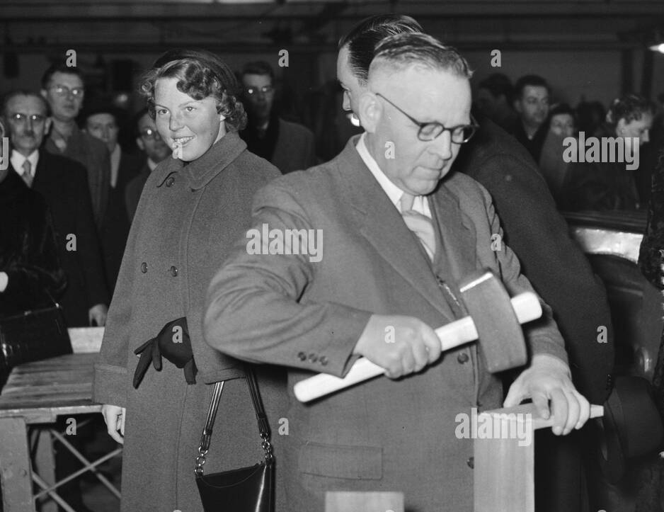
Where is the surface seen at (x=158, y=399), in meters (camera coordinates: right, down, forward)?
(-0.44, 0.37, 2.70)

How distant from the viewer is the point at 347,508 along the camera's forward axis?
56.6 inches

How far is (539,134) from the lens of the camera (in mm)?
6927

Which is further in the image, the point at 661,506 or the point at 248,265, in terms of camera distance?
the point at 661,506

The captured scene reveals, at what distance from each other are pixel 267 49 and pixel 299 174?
41.5ft

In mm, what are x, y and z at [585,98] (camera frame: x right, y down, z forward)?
(3569, -2211, 15149)

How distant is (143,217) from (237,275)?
1.13m

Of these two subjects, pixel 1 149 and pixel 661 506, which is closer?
pixel 661 506

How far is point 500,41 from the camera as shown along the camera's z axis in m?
15.5

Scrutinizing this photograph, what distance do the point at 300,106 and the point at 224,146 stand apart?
424 inches

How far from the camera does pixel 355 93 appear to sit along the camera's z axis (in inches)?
87.7

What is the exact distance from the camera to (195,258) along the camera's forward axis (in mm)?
2685

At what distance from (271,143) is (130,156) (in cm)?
123

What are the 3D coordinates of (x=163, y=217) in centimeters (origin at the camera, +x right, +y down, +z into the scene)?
(-44, -10, 275)

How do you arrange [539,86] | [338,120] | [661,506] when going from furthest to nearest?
[338,120] > [539,86] > [661,506]

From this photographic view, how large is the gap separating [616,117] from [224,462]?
3889mm

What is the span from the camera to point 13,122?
4587mm

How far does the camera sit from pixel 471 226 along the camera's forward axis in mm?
2033

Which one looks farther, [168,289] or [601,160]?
[601,160]

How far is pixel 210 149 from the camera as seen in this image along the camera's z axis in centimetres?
275

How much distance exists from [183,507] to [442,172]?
128 cm

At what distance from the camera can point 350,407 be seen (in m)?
1.91

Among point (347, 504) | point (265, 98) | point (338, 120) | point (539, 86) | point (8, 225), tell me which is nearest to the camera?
point (347, 504)
